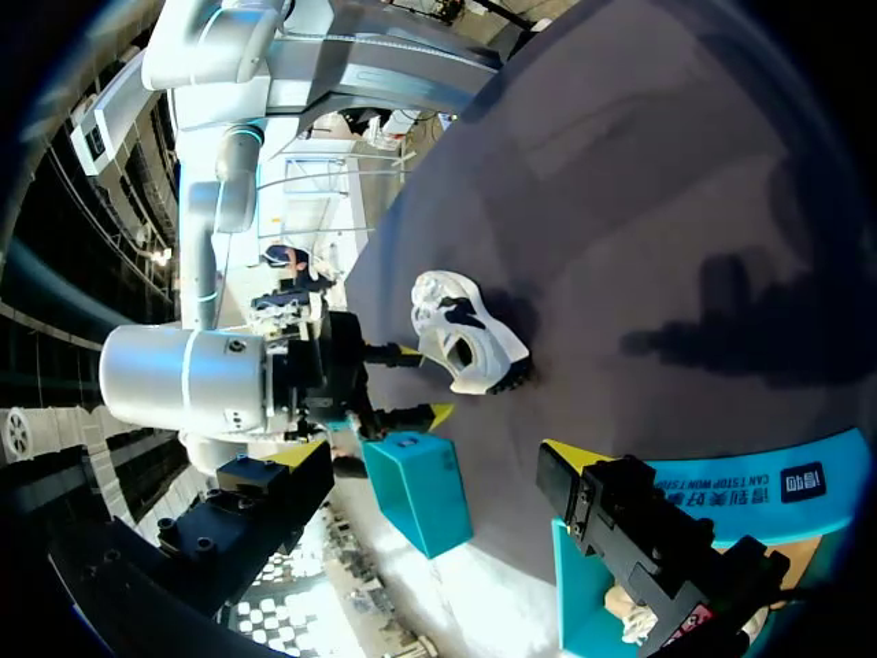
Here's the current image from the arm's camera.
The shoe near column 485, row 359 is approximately 12.3 cm in width.
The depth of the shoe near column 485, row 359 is 40.3 cm.
